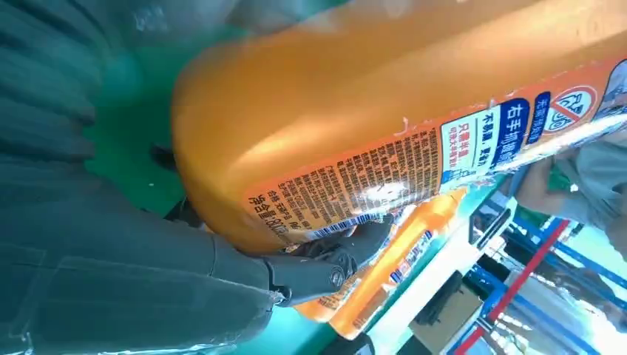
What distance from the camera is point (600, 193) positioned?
814 millimetres

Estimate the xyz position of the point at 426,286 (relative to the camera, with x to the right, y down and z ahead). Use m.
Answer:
(0.263, 0.250, 0.742)

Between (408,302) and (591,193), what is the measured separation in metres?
0.582

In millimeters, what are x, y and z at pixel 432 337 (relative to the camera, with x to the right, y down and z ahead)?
(353, 471, 945)

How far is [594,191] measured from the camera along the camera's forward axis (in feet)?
2.700

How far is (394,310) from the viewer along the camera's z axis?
72.0 cm

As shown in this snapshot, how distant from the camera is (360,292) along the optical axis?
39.9cm

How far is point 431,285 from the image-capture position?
74.8cm

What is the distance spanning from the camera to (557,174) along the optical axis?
89.8 cm

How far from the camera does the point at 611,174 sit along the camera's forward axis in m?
0.773

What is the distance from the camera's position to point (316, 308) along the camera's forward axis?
0.305 metres

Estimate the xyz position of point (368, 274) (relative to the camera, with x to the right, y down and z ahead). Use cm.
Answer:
(6.8, 12.0, 40.1)

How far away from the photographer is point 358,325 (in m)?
0.406
